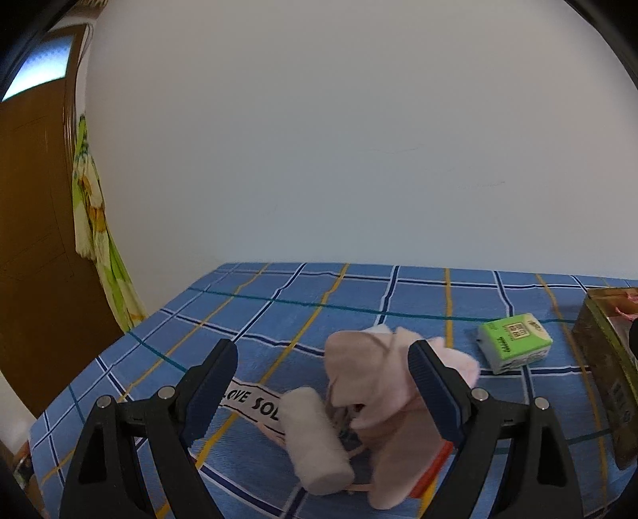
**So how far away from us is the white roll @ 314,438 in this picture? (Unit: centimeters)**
12.6 cm

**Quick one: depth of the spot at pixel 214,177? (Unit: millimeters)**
438 mm

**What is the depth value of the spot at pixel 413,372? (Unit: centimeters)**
9.9 cm

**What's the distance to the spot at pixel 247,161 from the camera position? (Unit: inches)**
15.5 in

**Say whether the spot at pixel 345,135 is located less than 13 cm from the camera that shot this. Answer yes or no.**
no

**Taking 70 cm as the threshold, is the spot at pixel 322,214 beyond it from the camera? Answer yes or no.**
no

